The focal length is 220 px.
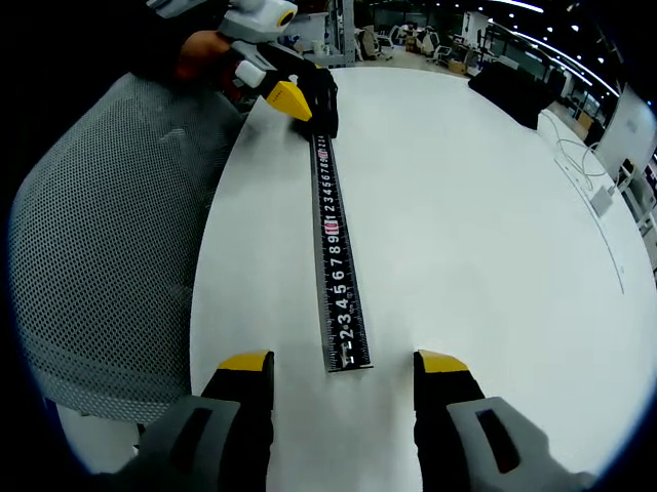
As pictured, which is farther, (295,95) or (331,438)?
(295,95)

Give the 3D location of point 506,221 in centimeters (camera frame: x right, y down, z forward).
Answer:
(17.3, -3.1, 17.2)

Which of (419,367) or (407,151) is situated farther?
(407,151)

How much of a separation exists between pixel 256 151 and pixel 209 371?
0.253 m

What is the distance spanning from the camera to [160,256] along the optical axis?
0.156 m

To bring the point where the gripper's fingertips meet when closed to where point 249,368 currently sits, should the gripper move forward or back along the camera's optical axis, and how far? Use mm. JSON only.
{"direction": "back", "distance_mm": 42}

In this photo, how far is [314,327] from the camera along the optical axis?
0.465ft

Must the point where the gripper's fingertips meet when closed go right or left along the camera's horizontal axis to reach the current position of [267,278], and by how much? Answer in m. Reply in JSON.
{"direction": "left", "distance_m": 0.057}

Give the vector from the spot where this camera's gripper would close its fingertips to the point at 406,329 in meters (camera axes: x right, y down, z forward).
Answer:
(0.043, -0.009, 0.011)

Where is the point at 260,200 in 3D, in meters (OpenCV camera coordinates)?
(-0.076, -0.051, 0.202)

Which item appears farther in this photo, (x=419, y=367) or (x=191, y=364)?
(x=191, y=364)

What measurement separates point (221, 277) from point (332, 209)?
0.358ft

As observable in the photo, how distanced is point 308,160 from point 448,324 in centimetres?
21.1

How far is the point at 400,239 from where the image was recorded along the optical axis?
0.170 m

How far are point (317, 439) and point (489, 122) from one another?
0.503 meters

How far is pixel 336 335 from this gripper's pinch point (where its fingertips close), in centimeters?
1.2

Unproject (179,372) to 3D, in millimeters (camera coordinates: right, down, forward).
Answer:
(-133, 102, 127)

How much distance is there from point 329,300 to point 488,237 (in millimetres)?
153

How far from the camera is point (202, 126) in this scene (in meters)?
0.228

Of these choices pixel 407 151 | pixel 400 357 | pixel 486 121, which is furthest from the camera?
pixel 486 121

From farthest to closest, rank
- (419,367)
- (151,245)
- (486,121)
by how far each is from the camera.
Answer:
(486,121)
(151,245)
(419,367)

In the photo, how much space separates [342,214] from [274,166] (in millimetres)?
114

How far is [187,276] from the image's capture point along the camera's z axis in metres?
0.178

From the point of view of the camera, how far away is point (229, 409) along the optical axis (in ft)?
0.177

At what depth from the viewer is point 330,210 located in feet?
0.575

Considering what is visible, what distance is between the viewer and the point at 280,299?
0.153 meters

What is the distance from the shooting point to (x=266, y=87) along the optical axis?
0.156 metres
